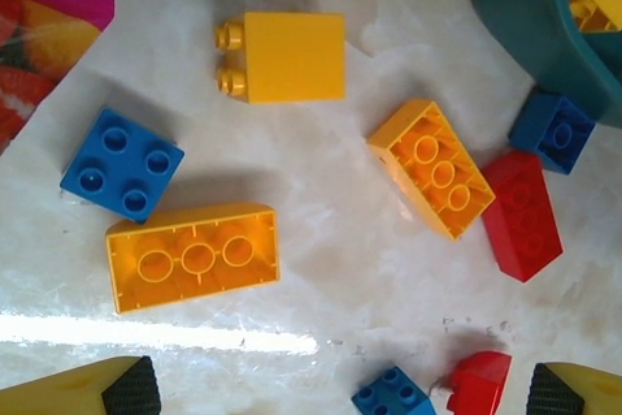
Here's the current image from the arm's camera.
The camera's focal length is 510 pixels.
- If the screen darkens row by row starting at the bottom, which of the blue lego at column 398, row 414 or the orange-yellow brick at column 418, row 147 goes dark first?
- the blue lego
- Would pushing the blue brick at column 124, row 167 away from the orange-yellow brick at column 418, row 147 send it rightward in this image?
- no
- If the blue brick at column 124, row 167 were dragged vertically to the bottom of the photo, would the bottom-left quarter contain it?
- yes
